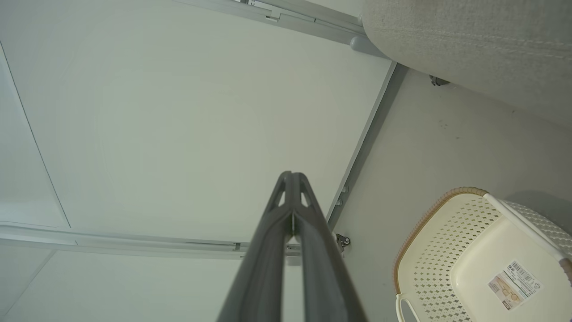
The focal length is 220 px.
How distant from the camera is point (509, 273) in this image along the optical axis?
389mm

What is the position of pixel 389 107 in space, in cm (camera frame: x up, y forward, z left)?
(20.2, 82.7, -39.7)

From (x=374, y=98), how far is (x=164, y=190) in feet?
2.953

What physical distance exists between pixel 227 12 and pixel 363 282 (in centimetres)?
103.1

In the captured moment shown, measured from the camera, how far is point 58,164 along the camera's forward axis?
0.800 m

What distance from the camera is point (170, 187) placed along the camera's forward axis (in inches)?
35.43

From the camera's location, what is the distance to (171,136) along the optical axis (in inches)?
31.01

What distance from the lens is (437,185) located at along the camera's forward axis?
0.582 meters

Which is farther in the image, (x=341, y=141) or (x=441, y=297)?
(x=341, y=141)

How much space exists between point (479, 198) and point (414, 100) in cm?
43.1

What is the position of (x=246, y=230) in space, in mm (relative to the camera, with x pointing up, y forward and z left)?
(-344, 1073, 186)

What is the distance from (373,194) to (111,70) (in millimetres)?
990

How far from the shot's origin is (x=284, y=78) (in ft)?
2.366

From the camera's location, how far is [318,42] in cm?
67.4

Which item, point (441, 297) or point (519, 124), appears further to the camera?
point (441, 297)

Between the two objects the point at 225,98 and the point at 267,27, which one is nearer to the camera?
the point at 267,27

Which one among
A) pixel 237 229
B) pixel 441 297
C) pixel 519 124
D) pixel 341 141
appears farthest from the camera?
pixel 237 229

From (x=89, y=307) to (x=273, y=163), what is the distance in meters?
0.853

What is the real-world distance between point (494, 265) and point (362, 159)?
1.937ft

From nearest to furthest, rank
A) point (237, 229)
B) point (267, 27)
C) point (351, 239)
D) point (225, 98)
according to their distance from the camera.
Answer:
point (267, 27) < point (225, 98) < point (351, 239) < point (237, 229)

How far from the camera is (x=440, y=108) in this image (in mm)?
602

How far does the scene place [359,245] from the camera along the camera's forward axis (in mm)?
892

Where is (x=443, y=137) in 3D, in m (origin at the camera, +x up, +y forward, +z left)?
(0.062, 0.582, -0.427)
